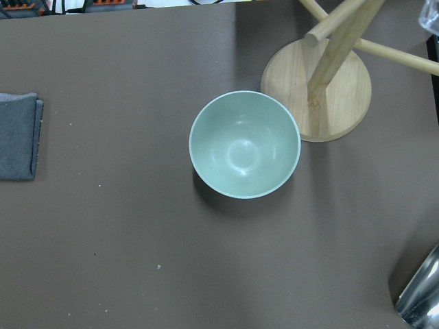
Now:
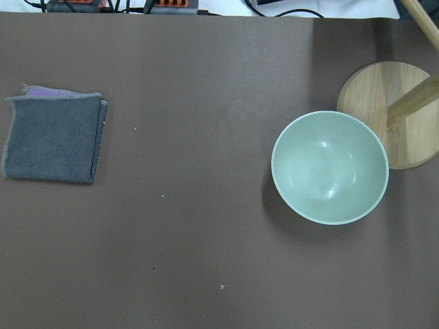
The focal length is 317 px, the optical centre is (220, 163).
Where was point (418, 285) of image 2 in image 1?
[344, 250]
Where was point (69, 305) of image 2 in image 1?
[19, 294]
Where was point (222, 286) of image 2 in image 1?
[159, 266]
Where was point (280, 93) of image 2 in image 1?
[206, 78]
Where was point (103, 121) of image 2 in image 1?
[41, 120]
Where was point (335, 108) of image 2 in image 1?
[259, 88]
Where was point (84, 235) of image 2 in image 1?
[29, 228]
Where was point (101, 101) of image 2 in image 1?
[37, 101]
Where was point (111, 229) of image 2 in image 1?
[53, 221]
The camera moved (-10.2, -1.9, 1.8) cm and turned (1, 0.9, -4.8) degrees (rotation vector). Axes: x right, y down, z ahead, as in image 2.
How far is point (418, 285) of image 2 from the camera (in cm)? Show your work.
In image 1: (344, 250)
Lens distortion: small
With the camera's turn undone = (344, 250) rotated by (-1, -0.9, 4.8) degrees = (331, 265)
Shift in x = 331 - 418 = -87 px
Pixels from centre = 331 - 220 = 111 px
Depth = (focal length * move right - pixels from centre * move ahead) / shift = (317 * (-10.2) - 111 * 1.8) / (-87) = (-3233.4 - 199.8) / (-87) = -3433.2 / (-87) = 39.5 cm
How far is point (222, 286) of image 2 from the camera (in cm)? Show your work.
In image 1: (159, 266)
Lens distortion: small
With the camera's turn undone = (159, 266) rotated by (-1, -0.9, 4.8) degrees = (145, 267)
Shift in x = 145 - 222 = -77 px
Pixels from centre = 145 - 220 = -75 px
Depth = (focal length * move right - pixels from centre * move ahead) / shift = (317 * (-10.2) - (-75) * 1.8) / (-77) = (-3233.4 - (-135)) / (-77) = -3098.4 / (-77) = 40.2 cm
